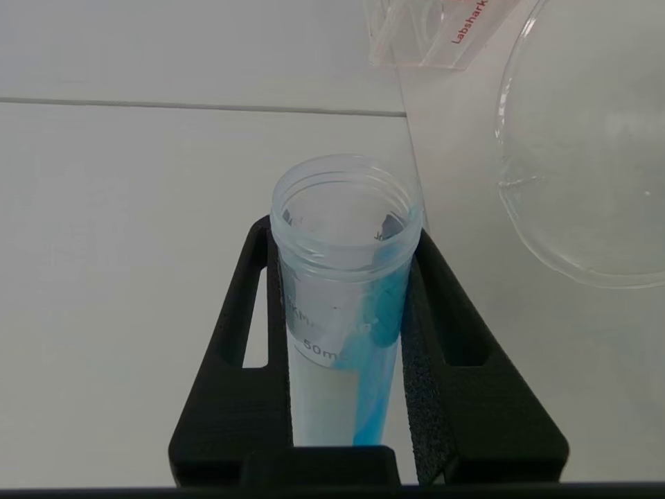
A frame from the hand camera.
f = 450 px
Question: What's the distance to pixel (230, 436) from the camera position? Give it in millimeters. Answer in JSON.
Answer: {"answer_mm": 66}

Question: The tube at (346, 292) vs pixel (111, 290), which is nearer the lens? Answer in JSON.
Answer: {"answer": "tube at (346, 292)"}

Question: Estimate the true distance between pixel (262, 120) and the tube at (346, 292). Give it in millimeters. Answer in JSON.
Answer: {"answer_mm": 302}

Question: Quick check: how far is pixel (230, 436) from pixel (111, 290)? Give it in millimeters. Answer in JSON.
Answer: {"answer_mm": 278}

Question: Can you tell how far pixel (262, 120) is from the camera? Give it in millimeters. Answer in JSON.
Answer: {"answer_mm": 373}

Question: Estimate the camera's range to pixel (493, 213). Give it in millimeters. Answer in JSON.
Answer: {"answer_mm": 324}

